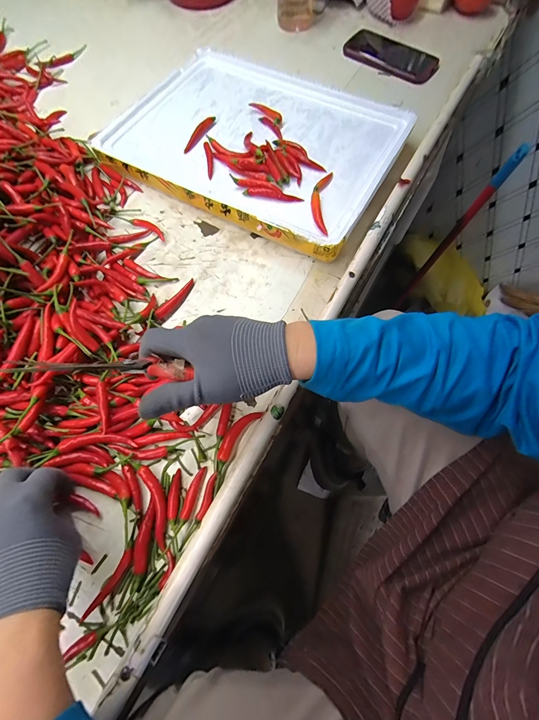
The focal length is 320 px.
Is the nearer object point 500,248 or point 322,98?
point 322,98

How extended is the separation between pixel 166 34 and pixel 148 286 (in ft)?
2.043

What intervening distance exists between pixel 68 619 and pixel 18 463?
14.8 cm

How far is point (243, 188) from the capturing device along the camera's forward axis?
0.444 meters

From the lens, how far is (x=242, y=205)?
1.418 ft

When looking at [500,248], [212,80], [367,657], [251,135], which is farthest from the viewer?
[500,248]

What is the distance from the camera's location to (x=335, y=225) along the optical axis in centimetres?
41.4

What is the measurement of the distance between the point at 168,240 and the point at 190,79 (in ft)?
1.059

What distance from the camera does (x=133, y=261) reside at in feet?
1.382

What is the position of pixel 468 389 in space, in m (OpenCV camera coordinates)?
(0.170, 0.025, 0.276)

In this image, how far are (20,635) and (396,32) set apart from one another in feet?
3.415

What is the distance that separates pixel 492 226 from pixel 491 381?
1.242m

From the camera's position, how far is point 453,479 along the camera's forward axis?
34.6 centimetres

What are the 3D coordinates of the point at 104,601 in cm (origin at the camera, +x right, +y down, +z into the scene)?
(-14.8, 21.6, 29.0)

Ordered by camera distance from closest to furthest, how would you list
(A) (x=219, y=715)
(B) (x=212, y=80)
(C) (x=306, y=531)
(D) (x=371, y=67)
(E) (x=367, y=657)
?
1. (A) (x=219, y=715)
2. (E) (x=367, y=657)
3. (B) (x=212, y=80)
4. (D) (x=371, y=67)
5. (C) (x=306, y=531)

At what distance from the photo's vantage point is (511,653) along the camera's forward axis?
0.581ft

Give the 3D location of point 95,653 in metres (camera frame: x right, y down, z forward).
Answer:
(-0.148, 0.250, 0.276)

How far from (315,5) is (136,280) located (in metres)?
0.728

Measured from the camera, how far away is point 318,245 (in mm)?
399

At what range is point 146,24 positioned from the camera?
67.1 centimetres

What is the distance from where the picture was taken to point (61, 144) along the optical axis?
0.488m

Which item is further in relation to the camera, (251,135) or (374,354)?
(251,135)
